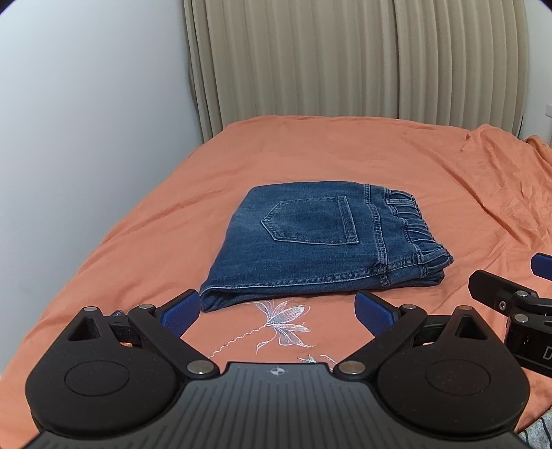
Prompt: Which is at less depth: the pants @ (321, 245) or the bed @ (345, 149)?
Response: It looks like the pants is nearer.

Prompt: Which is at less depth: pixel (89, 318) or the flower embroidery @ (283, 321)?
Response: It looks like pixel (89, 318) is nearer.

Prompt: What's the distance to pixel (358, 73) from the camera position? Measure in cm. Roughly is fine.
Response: 131 cm, roughly.

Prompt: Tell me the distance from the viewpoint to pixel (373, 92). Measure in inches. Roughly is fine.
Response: Around 54 in.

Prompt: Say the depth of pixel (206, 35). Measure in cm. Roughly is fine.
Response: Roughly 127 cm from the viewpoint.

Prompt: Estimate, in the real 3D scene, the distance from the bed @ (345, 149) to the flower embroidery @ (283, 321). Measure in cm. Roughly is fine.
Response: Around 61 cm, point to point.

